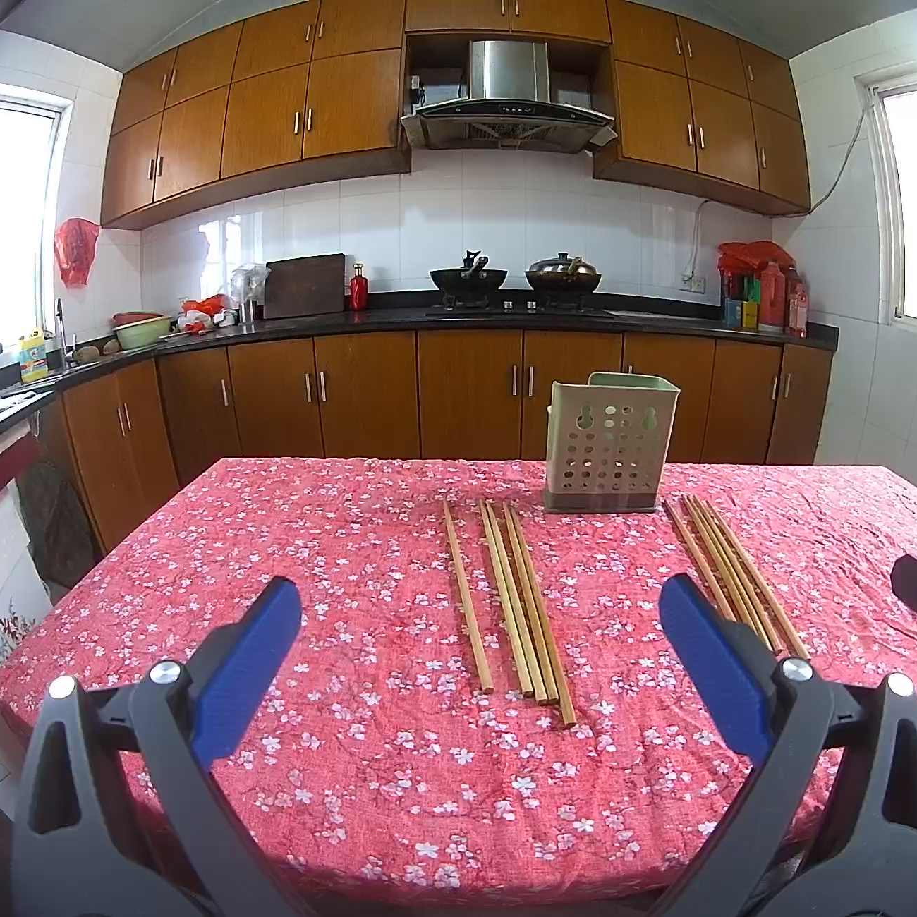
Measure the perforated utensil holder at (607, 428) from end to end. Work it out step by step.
Real span: about 15.5 cm
Edges: (607, 512), (615, 373)
Span in the image = sqrt((615 - 607)^2 + (512 - 373)^2) = 139 px
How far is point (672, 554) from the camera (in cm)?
38.6
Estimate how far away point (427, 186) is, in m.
1.76
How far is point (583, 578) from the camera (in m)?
0.36
